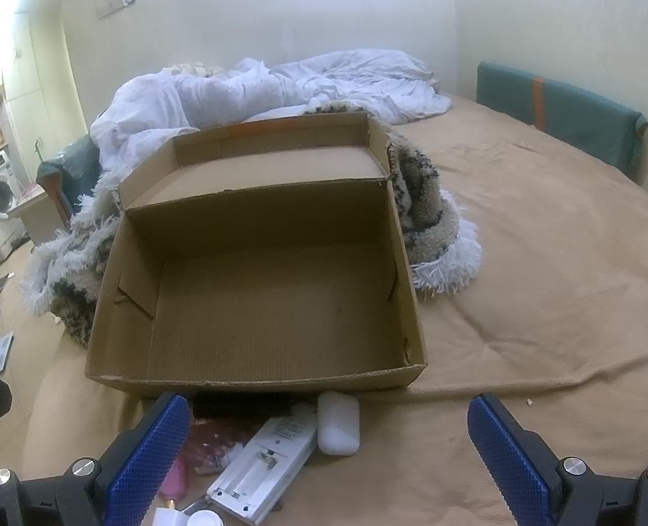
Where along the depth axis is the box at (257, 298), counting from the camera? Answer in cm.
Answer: roughly 37.3 centimetres
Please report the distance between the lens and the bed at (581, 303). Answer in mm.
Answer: roughly 344 millimetres
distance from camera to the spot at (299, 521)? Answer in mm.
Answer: roughly 204 millimetres
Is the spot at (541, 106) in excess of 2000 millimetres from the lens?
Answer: no
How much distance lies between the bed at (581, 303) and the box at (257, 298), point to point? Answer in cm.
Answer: roughly 40.9 centimetres
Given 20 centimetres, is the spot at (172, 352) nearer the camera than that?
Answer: no
